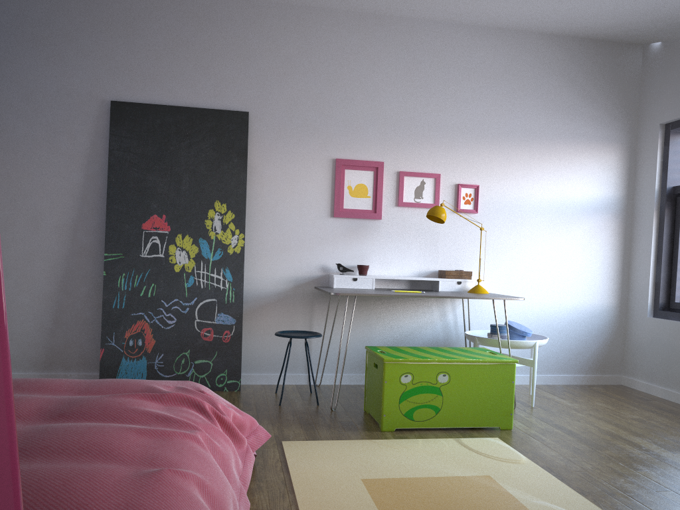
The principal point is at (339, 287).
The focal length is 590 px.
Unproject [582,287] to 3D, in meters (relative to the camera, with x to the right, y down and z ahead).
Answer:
(2.01, 0.00, 4.86)

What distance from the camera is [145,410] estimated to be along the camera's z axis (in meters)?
1.86

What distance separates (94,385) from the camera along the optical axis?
2.16 metres

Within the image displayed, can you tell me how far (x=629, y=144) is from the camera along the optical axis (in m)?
4.87

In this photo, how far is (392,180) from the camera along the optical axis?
178 inches

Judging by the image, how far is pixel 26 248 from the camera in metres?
4.10

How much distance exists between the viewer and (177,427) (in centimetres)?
180

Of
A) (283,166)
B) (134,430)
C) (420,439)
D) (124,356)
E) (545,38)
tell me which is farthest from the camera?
(545,38)

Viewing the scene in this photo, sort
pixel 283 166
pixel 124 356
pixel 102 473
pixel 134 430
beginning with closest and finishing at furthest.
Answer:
pixel 102 473 < pixel 134 430 < pixel 124 356 < pixel 283 166

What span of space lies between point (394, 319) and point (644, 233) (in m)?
2.16

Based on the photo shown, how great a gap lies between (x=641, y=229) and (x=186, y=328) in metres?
3.68

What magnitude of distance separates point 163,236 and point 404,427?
2.14 m

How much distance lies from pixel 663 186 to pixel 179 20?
388cm

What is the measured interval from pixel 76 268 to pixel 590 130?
13.5 feet

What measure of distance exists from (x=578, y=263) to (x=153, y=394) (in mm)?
3891

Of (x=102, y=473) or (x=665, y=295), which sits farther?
(x=665, y=295)

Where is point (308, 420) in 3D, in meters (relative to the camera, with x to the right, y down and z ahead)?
(-0.19, 0.79, 3.49)

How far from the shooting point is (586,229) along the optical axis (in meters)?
4.84

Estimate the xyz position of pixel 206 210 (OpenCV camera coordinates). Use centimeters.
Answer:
(-96, -55, 420)

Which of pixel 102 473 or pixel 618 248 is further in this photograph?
pixel 618 248

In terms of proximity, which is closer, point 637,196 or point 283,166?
point 283,166

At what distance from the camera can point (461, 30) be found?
4569mm

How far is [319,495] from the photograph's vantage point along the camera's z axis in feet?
7.81
